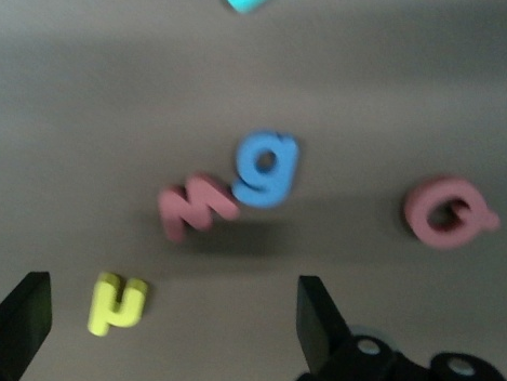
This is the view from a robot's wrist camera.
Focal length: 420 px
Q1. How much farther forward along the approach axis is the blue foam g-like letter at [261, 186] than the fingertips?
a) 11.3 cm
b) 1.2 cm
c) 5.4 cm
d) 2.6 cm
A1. d) 2.6 cm

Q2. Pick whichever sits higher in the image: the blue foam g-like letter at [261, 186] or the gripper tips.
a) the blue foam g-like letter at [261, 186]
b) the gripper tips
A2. a) the blue foam g-like letter at [261, 186]

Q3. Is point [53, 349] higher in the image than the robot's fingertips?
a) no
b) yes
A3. a) no

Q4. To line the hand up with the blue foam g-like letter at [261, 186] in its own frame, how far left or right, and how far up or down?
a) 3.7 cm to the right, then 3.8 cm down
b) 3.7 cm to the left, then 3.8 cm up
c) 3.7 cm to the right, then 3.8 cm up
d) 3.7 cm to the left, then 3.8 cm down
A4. c) 3.7 cm to the right, then 3.8 cm up

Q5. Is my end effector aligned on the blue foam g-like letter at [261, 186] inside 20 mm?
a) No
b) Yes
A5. a) No

